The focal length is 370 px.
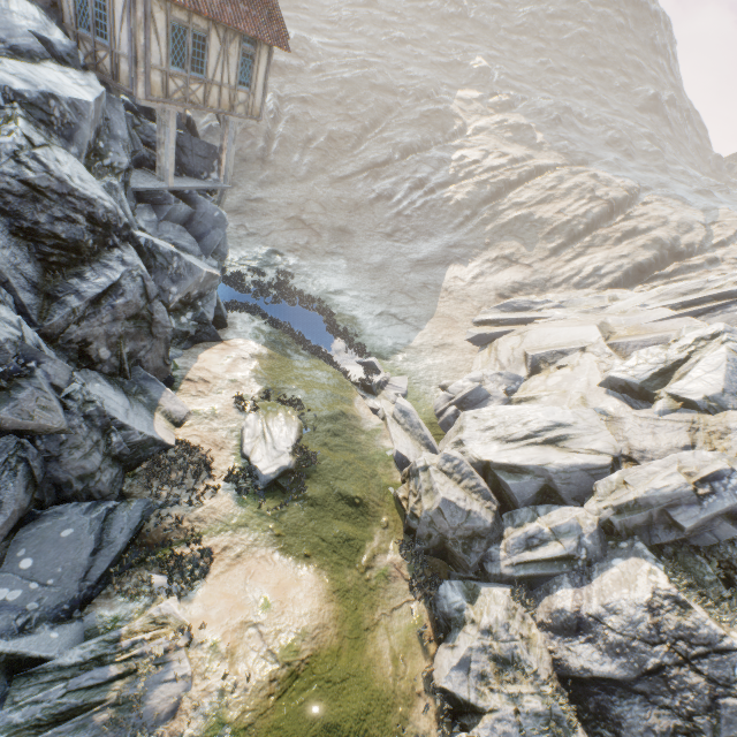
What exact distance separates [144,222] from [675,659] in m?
22.1

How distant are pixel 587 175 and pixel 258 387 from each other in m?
43.8

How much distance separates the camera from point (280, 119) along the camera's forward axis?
3878 centimetres

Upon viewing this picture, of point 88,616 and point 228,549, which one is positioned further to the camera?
point 228,549

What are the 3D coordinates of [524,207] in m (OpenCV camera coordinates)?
(15.55, -16.01, 36.72)

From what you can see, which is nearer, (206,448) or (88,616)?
(88,616)

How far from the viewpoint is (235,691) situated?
7.41 meters

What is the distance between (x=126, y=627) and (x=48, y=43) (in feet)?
54.9

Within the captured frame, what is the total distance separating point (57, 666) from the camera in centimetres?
681

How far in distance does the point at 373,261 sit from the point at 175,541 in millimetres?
26190

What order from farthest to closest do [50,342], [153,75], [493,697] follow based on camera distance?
[153,75]
[493,697]
[50,342]

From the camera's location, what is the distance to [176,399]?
12.4 metres

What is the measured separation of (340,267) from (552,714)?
27701 millimetres

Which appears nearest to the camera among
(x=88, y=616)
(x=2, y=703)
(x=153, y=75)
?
(x=2, y=703)

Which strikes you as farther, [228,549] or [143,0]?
[143,0]

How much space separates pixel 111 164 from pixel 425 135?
39811mm

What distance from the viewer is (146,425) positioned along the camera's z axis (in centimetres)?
1048

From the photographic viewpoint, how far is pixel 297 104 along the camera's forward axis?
40312 millimetres

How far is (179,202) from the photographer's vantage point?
16.4 metres

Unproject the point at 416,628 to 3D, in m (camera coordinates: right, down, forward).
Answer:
(1.38, 7.51, 10.66)

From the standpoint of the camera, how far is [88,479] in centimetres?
832

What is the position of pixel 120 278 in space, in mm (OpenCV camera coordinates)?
(-6929, -2524, 10289)

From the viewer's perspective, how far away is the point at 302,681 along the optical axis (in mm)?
8125
